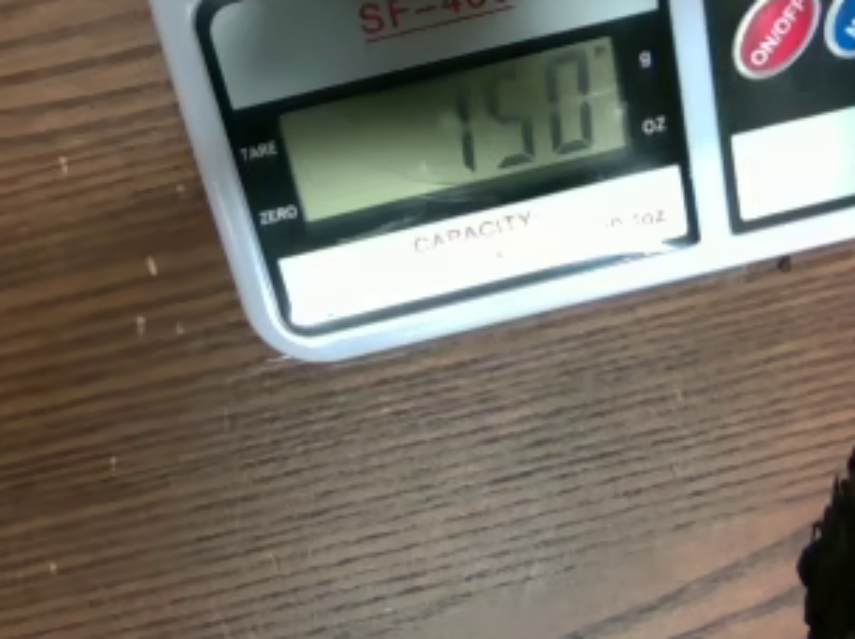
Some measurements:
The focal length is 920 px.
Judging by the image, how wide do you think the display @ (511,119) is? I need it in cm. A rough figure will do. 2 cm.
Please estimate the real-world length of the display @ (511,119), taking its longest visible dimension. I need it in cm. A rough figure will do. 5 cm.
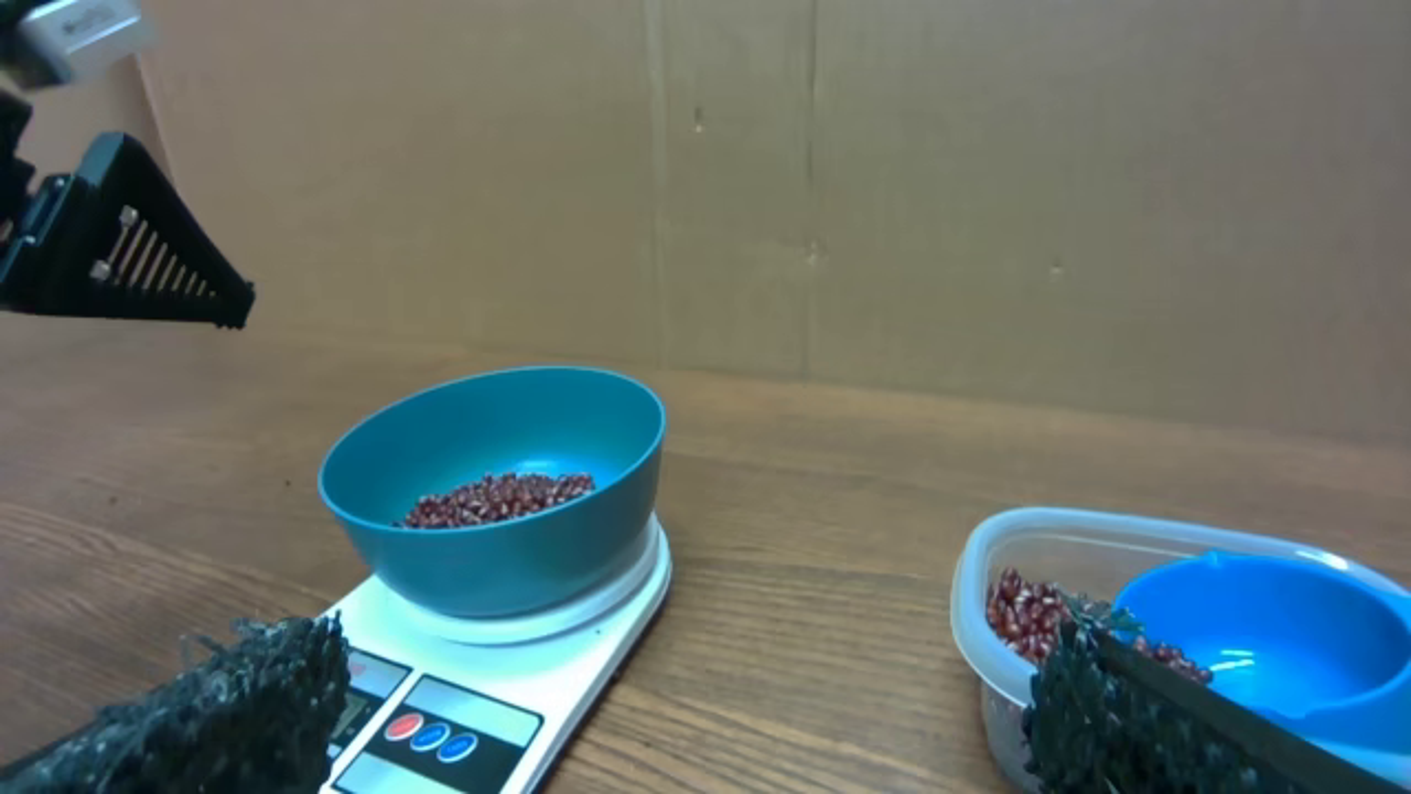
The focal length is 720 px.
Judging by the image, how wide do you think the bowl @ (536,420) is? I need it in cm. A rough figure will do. 14 cm.
